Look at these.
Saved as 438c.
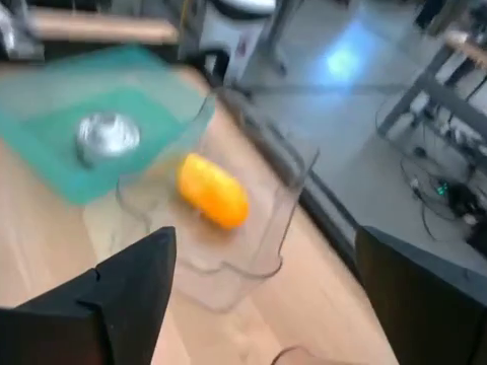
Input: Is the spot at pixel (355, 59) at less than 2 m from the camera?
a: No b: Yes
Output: a
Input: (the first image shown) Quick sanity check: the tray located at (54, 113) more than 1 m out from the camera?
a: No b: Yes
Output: a
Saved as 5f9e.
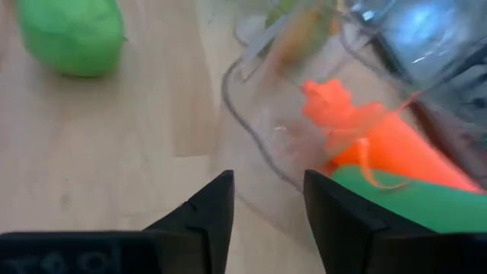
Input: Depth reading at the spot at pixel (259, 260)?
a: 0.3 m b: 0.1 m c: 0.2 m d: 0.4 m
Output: c
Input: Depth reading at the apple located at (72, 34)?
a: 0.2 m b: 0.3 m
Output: a
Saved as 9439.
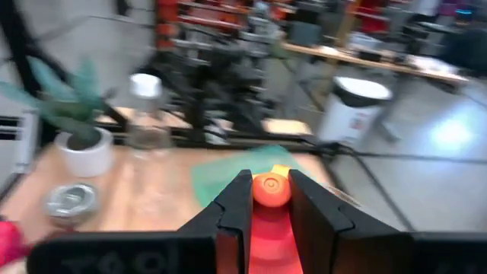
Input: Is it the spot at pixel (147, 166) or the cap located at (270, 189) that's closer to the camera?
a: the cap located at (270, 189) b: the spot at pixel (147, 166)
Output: a
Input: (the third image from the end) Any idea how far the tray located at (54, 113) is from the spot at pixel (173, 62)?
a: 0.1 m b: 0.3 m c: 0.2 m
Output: b
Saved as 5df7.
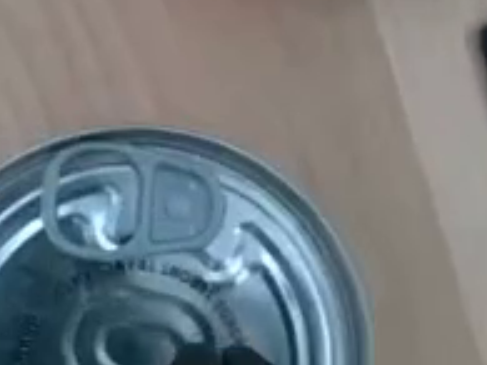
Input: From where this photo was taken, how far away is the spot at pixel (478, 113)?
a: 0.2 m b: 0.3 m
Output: a
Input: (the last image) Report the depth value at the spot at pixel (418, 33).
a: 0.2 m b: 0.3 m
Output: a
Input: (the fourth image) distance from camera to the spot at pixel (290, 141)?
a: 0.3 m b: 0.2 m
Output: b
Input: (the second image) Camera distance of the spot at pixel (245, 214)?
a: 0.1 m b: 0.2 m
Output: b
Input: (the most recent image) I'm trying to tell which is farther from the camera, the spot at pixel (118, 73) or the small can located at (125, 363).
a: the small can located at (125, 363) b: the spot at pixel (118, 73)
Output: b
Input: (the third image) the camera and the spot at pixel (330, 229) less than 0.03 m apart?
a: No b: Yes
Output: a
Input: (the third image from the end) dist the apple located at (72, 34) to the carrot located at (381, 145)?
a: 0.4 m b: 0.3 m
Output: b
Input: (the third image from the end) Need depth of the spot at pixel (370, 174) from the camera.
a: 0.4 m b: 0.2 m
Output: b
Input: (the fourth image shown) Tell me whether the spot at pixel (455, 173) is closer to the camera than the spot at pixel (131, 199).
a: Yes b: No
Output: b
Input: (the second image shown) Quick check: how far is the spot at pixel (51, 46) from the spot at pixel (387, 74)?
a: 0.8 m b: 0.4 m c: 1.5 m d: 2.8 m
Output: b
